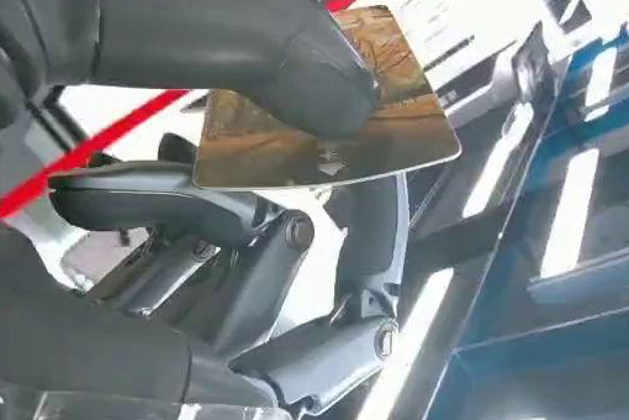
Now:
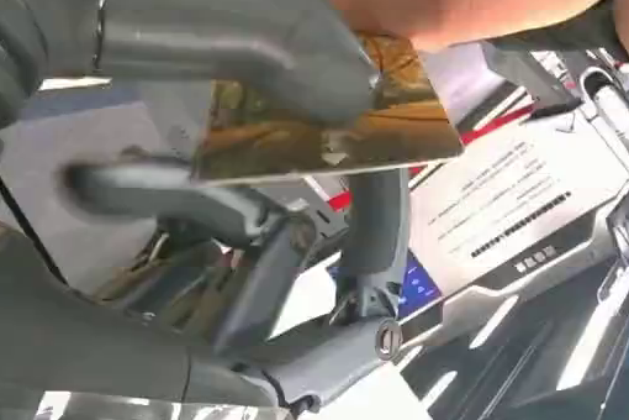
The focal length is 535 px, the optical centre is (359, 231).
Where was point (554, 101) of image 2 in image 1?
out of view
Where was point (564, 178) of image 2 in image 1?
[467, 23]
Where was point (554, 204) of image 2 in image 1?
[459, 48]
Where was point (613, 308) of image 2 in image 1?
[513, 143]
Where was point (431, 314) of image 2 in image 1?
hidden
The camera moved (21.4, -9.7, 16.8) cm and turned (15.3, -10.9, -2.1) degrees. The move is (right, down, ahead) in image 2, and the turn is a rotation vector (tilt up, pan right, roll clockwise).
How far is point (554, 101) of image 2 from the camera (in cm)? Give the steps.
Same point in image 1: out of view, so can't triangulate
Estimated depth ~ 323.9 cm
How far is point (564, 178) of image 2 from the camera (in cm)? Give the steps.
Same point in image 1: (467, 23)
Lens distortion: small
Corrected for the turn = (467, 23) rotated by (-15.3, 10.9, 2.1) degrees = (573, 174)
Shift in x = 573 - 564 = 9 px, too small to triangulate
Estimated depth ~ 699.0 cm
